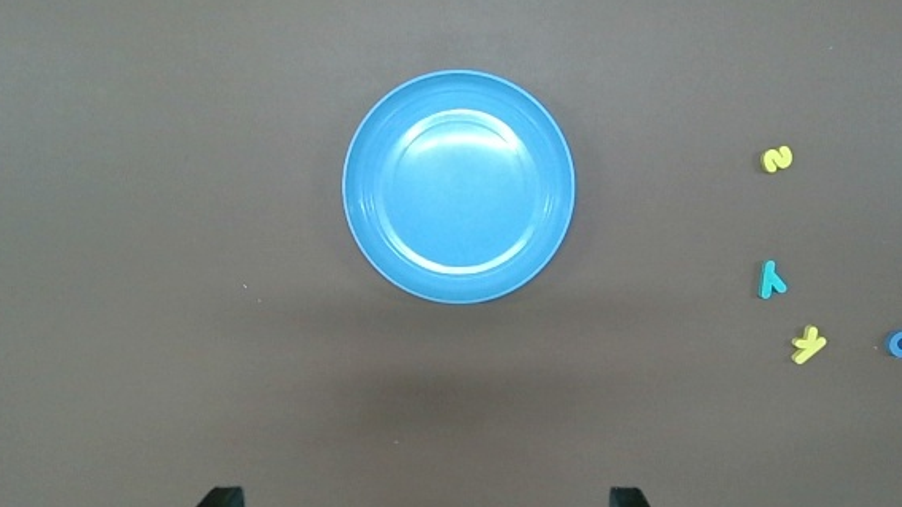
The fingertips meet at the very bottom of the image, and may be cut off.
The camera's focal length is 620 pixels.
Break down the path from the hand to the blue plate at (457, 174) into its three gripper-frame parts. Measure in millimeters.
0 to the right / 110 up / 385 forward

